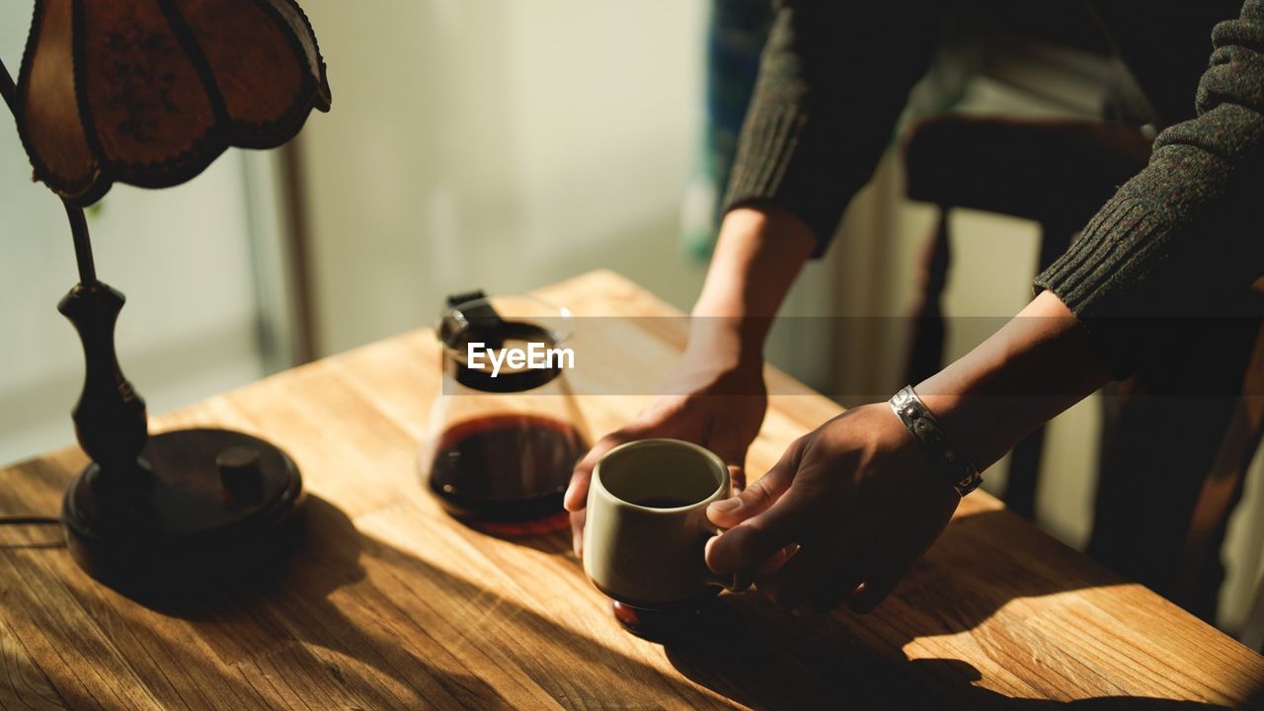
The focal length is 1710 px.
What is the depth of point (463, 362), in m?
1.026
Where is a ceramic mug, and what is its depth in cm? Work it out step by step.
Pixel: (654, 522)
Edges: (648, 608), (662, 439)
Span in pixels = sqrt((662 - 648)^2 + (608 - 439)^2) = 170 px
Actual span: about 9.1 cm
Depth = focal length * actual span / span in pixels = 1710 * 9.1 / 170 = 91.5 cm
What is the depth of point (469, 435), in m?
1.059
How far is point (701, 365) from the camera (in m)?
1.085
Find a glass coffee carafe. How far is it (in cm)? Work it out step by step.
Pixel: (505, 414)
Edges: (502, 533), (505, 297)
Span in pixels = sqrt((505 - 502)^2 + (533 - 297)^2) = 236 px
Actual span: about 14.5 cm
Depth = focal length * actual span / span in pixels = 1710 * 14.5 / 236 = 105.1 cm
